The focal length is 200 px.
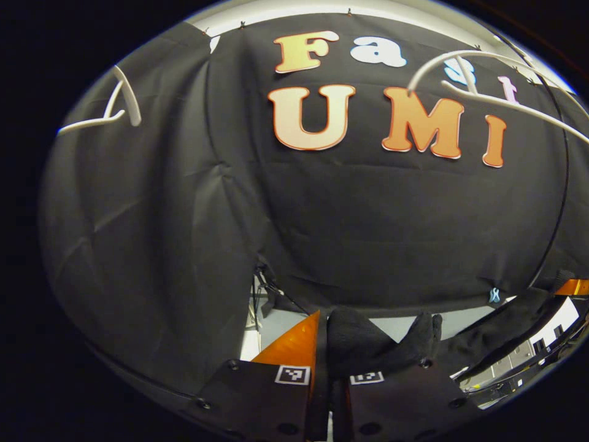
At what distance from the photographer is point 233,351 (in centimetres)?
69.3

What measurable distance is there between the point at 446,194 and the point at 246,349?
47.97 inches

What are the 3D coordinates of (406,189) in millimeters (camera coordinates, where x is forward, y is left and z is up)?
(646, -419, 137)

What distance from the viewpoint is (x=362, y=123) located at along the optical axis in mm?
573

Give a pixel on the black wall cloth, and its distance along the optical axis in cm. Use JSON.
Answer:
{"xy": [367, 215], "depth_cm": 74.0}

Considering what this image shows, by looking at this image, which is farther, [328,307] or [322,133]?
[328,307]

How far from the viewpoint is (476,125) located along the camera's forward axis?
43.3 centimetres

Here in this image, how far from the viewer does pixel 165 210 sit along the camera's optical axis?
20.35 inches

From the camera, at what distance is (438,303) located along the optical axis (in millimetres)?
891

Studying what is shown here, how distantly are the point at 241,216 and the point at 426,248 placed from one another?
0.840m

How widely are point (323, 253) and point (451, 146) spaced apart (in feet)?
2.520

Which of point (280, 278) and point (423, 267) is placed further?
point (280, 278)

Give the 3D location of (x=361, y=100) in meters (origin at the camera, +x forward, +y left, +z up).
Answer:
(0.532, -0.208, 0.481)

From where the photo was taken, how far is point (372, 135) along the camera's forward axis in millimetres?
584

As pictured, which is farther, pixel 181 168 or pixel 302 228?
pixel 302 228

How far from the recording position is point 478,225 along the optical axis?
23.96 inches

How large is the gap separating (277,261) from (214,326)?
47.8cm

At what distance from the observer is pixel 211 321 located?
64.4cm
